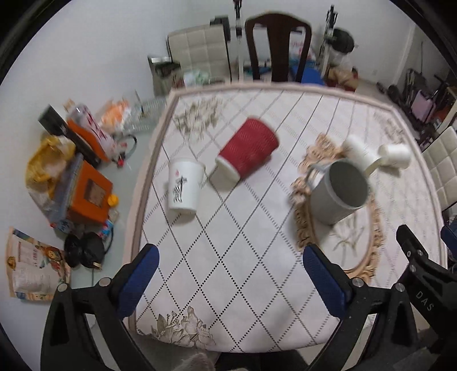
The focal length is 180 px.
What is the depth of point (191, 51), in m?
0.901
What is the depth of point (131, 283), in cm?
7.2
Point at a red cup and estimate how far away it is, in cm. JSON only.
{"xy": [254, 141], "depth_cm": 30.2}
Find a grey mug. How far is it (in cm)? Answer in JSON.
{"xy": [342, 191], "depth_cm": 26.6}
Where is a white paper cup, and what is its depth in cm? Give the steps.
Location: (186, 171)
Endpoints: (178, 212), (188, 158)
Apparent span = sqrt((188 - 178)**2 + (212 - 158)**2) = 55 px
True span ~ 9.7 cm
Depth = focal length * true span / apparent span = 180 * 9.7 / 55 = 31.7 cm
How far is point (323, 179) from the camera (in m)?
0.235
